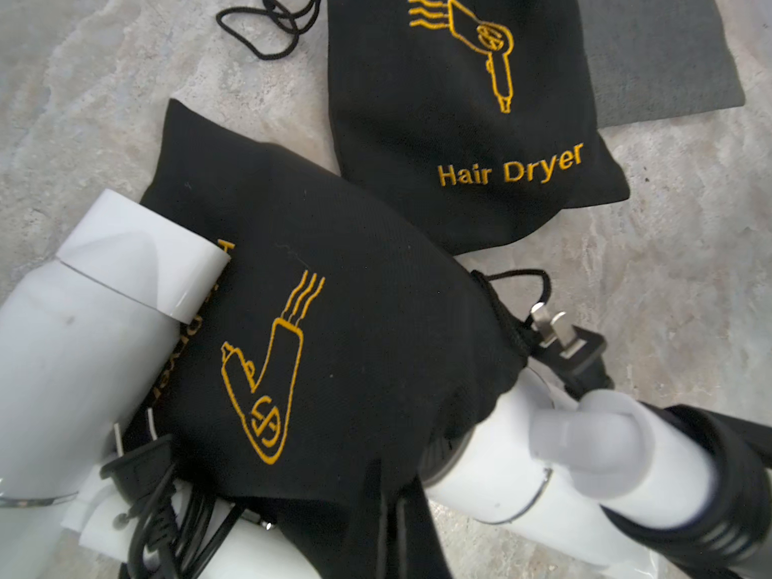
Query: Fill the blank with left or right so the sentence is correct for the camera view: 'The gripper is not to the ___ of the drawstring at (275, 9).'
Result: Left
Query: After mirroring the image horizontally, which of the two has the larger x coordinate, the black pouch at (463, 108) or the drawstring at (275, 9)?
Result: The drawstring
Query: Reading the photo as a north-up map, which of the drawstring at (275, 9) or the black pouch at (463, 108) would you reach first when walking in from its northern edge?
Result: The drawstring
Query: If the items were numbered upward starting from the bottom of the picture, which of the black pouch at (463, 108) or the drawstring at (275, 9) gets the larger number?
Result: The drawstring
